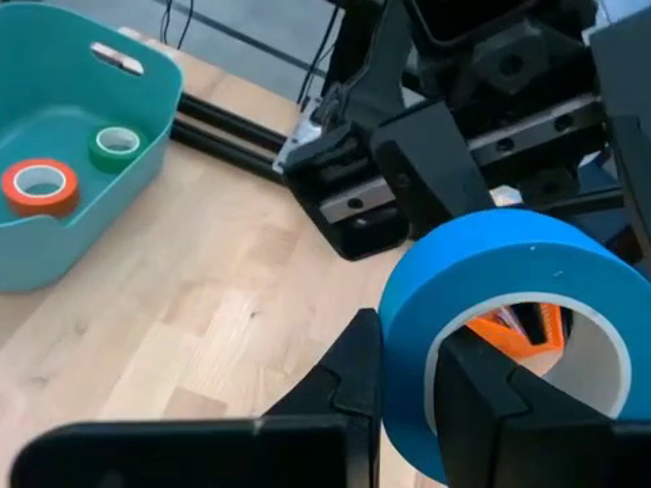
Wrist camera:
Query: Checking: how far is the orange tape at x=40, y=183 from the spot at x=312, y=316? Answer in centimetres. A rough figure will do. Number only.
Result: 31
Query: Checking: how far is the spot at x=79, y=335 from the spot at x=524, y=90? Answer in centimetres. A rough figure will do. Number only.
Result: 41
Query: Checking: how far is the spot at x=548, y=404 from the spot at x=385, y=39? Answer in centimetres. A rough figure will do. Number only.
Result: 46
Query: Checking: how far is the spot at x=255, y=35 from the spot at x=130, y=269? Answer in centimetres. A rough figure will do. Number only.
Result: 228
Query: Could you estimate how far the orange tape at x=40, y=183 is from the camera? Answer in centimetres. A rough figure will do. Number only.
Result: 47
